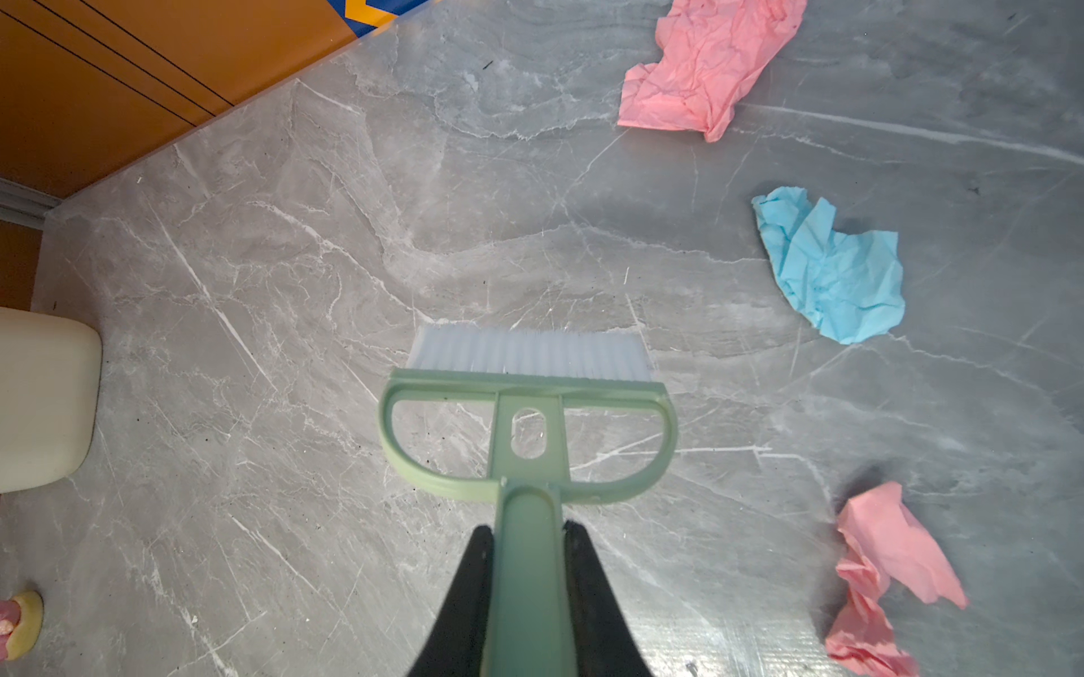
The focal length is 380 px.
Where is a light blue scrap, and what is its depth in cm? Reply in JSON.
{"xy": [837, 271], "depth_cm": 21.2}
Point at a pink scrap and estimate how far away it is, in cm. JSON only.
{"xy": [894, 548], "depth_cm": 18.4}
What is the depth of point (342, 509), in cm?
30.9
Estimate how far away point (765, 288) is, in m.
0.230
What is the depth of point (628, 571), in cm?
23.1
